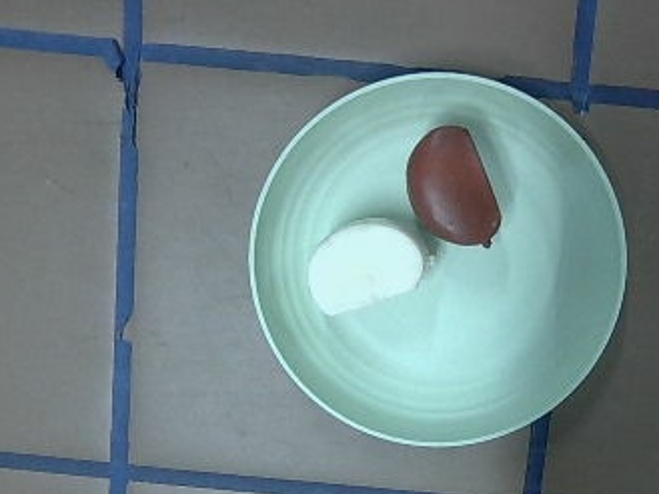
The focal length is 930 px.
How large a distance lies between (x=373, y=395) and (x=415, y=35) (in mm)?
199

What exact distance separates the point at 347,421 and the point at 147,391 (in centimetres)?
12.2

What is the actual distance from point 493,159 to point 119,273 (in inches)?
8.62

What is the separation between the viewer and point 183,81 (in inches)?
20.57

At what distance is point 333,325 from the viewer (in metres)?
0.522

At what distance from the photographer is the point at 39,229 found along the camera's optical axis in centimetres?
54.2

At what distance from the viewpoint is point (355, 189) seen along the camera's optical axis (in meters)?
0.513

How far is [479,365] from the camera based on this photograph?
1.687ft

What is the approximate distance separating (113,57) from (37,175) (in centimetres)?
7.8

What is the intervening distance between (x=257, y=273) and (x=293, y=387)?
7.5 centimetres

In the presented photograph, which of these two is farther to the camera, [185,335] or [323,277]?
[185,335]

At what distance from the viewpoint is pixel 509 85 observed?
50.0 centimetres

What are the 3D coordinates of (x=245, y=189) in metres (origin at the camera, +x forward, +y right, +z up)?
(0.526, -0.046, 0.032)

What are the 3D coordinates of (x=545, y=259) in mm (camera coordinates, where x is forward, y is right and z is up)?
(503, 119, -6)

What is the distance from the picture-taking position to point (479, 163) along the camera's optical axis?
0.475m

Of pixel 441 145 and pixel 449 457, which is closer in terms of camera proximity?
pixel 441 145

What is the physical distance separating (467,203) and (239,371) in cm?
16.8

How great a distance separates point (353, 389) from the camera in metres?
0.522

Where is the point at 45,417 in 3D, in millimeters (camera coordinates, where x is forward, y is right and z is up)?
(555, -164, -100)

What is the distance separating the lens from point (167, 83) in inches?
20.62

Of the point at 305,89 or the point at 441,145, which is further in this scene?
the point at 305,89
